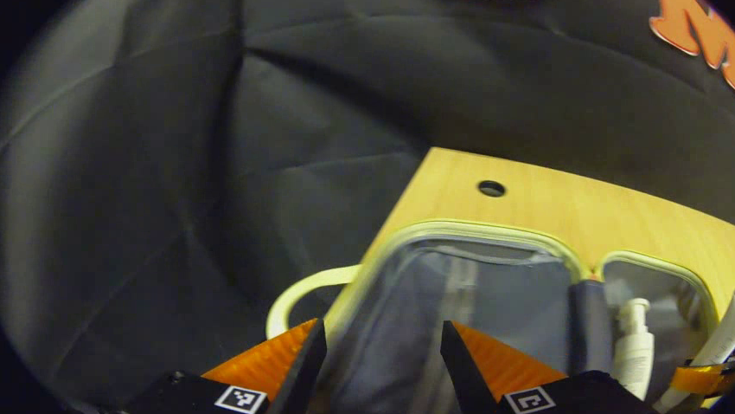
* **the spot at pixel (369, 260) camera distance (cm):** 28.4
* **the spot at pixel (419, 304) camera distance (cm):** 26.7
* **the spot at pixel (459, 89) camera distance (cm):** 46.3
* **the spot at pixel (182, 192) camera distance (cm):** 47.3
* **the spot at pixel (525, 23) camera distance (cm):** 30.8
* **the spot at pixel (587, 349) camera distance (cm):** 15.3
